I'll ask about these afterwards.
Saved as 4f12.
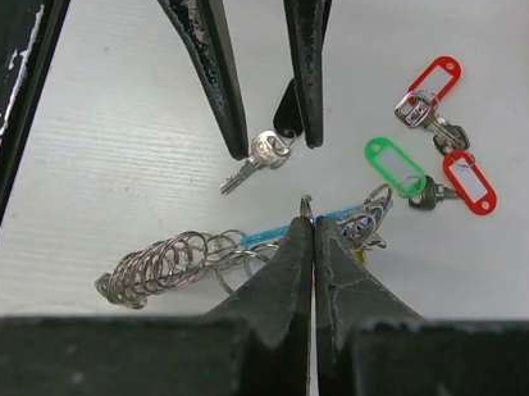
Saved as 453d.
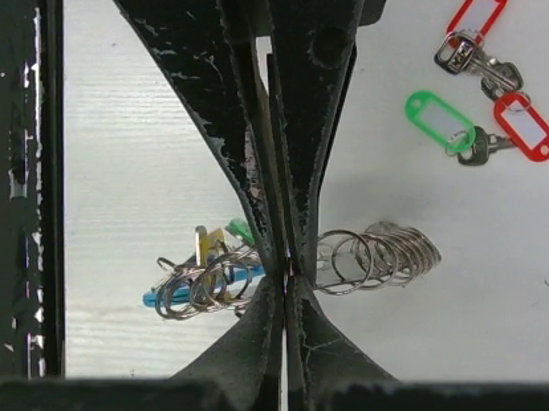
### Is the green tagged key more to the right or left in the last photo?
right

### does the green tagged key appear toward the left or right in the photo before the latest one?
right

